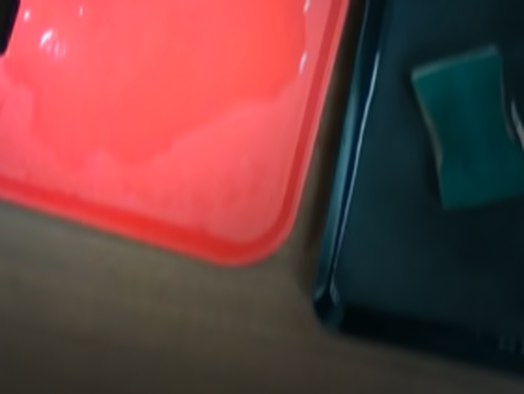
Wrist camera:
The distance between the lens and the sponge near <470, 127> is thirty-six centimetres.
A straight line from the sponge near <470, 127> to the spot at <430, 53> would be six centimetres long.
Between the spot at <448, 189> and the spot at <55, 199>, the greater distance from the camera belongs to the spot at <55, 199>.
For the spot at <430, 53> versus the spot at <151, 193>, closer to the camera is the spot at <430, 53>.
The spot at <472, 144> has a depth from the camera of thirty-six centimetres.
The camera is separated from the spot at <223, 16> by forty-two centimetres.
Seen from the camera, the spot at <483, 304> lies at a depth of forty-one centimetres.
